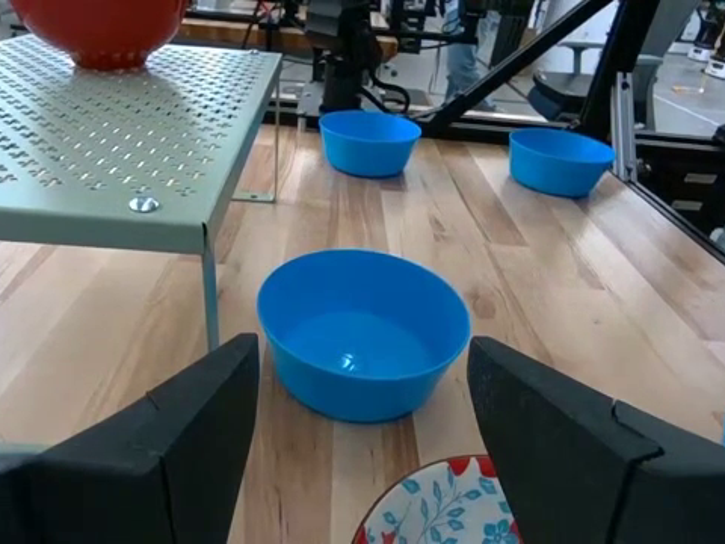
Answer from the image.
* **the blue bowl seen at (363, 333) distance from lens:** 12.9 inches
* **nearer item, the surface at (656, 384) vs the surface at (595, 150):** the surface at (656, 384)
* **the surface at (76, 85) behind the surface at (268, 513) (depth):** 2.5 inches
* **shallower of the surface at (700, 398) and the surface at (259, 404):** the surface at (259, 404)
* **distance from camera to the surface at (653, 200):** 24.9 inches
